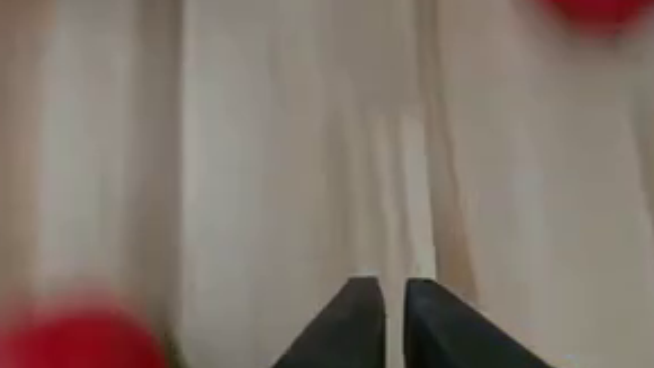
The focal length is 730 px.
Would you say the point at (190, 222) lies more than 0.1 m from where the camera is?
Yes

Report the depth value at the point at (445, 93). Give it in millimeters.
About 276 mm from the camera.

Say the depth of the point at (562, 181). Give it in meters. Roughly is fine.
0.28 m or so.

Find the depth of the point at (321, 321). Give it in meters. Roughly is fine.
Looks like 0.09 m.

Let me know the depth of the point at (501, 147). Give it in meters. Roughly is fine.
0.28 m or so.

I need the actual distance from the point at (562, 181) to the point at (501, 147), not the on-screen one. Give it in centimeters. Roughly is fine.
My estimate is 3 cm.

